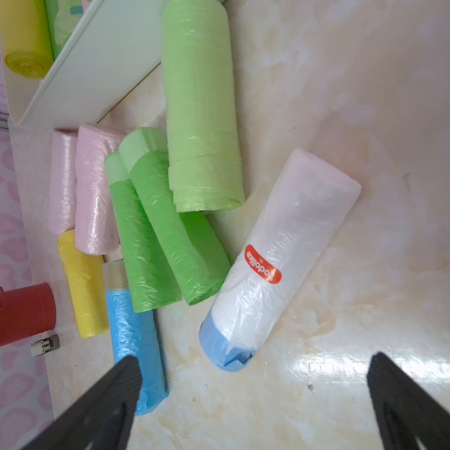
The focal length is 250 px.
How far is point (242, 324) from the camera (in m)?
0.16
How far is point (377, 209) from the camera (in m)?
0.15
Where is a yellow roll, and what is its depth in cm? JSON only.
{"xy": [24, 33], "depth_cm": 27.6}
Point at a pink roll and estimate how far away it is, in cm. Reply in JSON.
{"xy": [96, 227], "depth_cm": 28.6}
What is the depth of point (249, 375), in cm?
21.3
